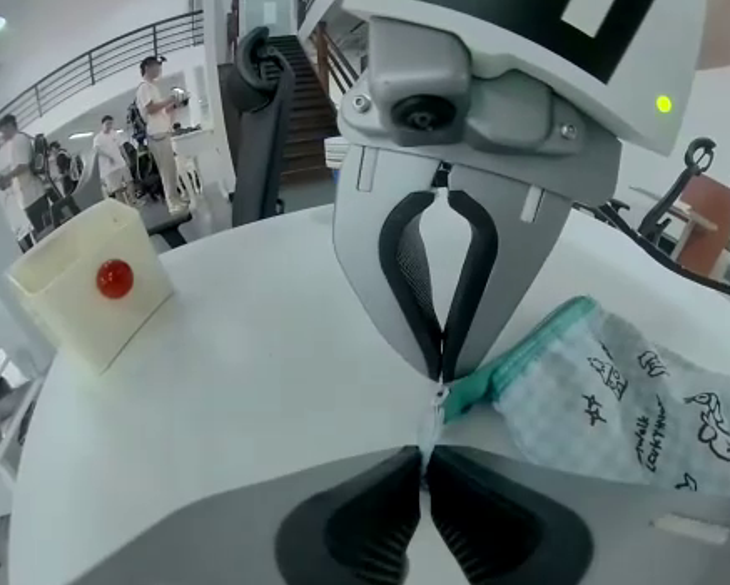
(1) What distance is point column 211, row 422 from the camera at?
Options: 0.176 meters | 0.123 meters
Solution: 0.123 meters
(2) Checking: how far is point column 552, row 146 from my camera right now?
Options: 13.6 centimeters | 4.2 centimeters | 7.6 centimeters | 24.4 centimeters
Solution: 7.6 centimeters
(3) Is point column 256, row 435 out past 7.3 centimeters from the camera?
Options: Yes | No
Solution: Yes
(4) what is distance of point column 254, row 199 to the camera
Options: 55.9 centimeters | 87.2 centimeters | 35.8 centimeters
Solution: 55.9 centimeters
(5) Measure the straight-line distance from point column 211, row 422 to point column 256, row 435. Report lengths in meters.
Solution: 0.031 meters
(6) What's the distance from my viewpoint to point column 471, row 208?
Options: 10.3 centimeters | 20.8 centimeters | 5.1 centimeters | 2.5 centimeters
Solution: 10.3 centimeters
